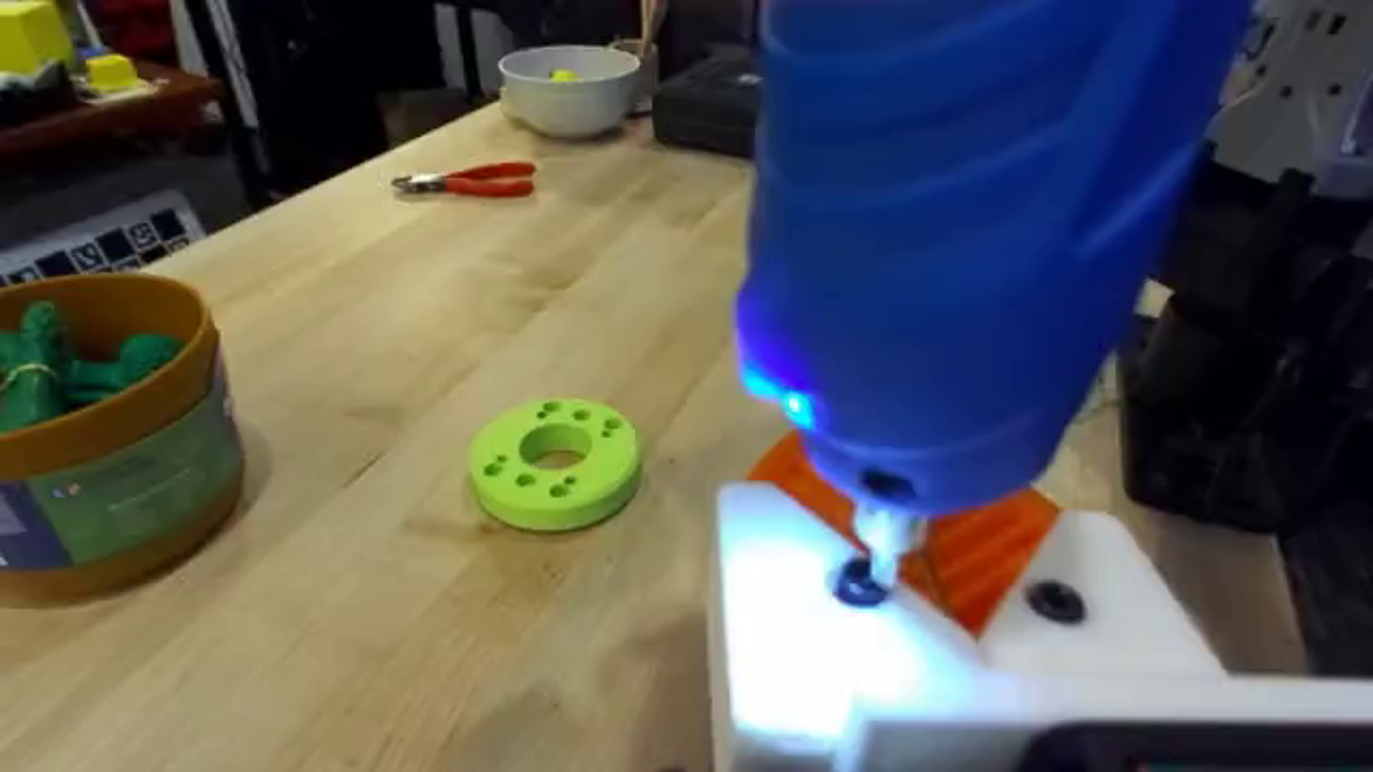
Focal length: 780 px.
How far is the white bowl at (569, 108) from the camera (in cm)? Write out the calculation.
Actual span ≈ 13.7 cm
Edges: (503, 92), (633, 92)
Span in the image = 633 - 503 = 130 px
Depth = focal length * actual span / span in the image = 780 * 13.7 / 130 = 82.2 cm
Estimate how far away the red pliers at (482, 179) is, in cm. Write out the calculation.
Actual span ≈ 12.6 cm
Edges: (395, 179), (530, 179)
Span in the image = 530 - 395 = 135 px
Depth = focal length * actual span / span in the image = 780 * 12.6 / 135 = 72.8 cm
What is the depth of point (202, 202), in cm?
273.4
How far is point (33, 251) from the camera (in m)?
1.33
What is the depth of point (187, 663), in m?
0.32
